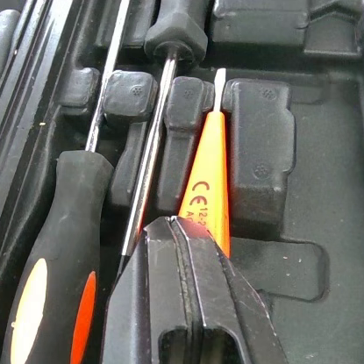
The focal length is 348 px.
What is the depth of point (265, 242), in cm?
11.8
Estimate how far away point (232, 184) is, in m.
0.107
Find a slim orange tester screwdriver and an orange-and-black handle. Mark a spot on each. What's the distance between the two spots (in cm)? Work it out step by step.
Slim orange tester screwdriver: pixel (211, 171), depth ≈ 10.9 cm
Orange-and-black handle: pixel (52, 298), depth ≈ 9.8 cm
Difference in the image plane ≈ 6.0 cm
Depth difference = 10.9 - 9.8 = 1.1 cm
Straight-line distance = sqrt(difference in the image plane^2 + depth difference^2) = sqrt(6.0^2 + 1.1^2) = 6.1 cm
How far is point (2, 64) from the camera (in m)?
0.129
